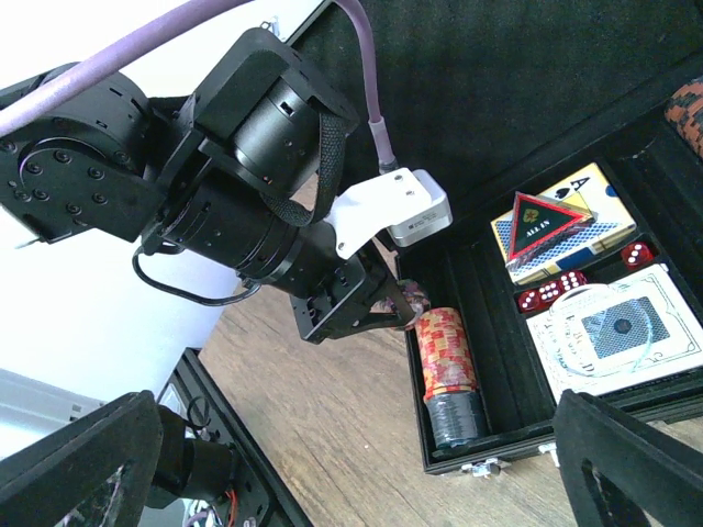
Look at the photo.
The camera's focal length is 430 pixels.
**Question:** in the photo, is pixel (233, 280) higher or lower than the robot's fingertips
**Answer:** higher

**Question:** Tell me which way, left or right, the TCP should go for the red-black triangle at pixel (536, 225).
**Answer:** right

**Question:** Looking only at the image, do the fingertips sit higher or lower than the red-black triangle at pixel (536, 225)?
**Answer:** lower

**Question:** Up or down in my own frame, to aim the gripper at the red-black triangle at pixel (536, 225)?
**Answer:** down

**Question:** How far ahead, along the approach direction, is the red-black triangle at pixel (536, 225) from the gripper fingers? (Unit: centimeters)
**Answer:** 23.8

